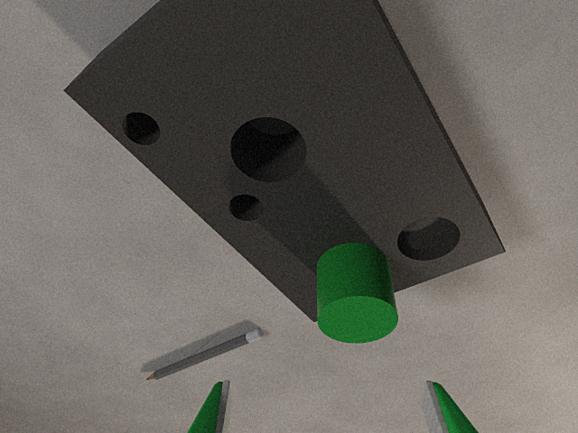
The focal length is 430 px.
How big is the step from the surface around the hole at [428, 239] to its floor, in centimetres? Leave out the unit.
0.8
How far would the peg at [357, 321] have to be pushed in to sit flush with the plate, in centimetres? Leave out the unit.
3.5
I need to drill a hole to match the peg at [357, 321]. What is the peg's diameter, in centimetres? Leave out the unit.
3.9
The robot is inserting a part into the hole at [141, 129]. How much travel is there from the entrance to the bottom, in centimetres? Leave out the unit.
1.8
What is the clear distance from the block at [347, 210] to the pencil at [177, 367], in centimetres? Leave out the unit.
8.0
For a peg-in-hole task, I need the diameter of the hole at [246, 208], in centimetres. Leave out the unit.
1.7
